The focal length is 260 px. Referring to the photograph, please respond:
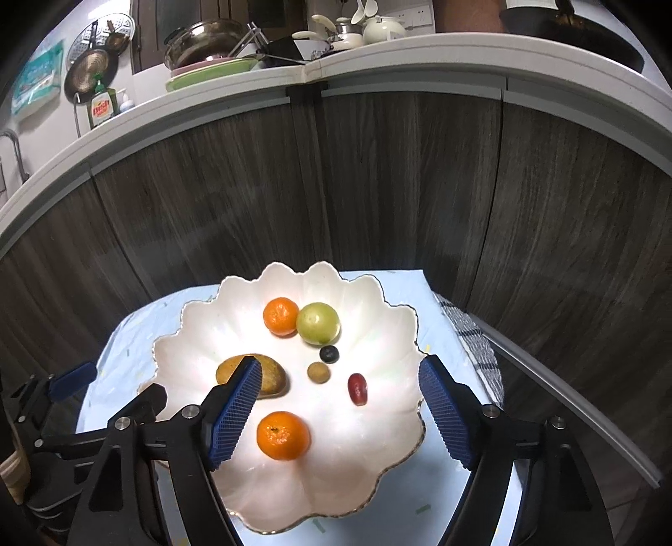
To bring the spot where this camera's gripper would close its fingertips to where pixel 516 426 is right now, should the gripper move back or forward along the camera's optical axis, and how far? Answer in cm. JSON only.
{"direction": "back", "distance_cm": 6.8}

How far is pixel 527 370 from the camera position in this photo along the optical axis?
1.005 ft

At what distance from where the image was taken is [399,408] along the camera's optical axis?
0.668 ft

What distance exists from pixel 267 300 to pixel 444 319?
0.223 meters

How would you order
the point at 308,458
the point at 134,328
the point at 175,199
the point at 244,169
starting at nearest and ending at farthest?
1. the point at 308,458
2. the point at 134,328
3. the point at 175,199
4. the point at 244,169

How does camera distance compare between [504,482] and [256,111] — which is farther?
[256,111]

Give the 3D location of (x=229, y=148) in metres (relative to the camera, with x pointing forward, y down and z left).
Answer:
(0.394, -0.257, 0.203)

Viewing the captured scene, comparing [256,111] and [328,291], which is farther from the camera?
[256,111]

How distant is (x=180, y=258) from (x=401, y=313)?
0.431 meters

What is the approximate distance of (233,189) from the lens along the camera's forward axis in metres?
0.443

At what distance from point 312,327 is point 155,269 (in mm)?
372

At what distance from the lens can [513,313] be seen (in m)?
0.299

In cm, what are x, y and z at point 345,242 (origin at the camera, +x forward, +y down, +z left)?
(59.8, -10.8, -1.4)

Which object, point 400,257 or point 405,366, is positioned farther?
point 400,257

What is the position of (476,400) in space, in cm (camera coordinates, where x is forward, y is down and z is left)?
(7.6, 3.9, -4.8)

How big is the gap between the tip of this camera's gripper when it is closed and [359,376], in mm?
128

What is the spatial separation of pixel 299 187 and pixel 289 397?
43.6 centimetres

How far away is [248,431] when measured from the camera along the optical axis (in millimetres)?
222

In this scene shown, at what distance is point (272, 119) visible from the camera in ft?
1.343

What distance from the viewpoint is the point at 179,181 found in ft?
1.207

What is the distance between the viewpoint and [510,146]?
202 mm

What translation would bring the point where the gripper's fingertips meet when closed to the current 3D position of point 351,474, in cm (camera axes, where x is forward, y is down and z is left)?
(4.2, 11.4, -0.9)

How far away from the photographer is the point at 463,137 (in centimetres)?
24.4

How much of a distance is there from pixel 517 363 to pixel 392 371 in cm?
23.9

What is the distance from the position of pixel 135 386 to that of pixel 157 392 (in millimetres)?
229

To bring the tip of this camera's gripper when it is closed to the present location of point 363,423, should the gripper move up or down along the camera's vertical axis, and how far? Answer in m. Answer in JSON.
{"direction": "down", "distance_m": 0.090}

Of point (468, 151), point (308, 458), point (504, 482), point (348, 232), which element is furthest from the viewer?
point (348, 232)
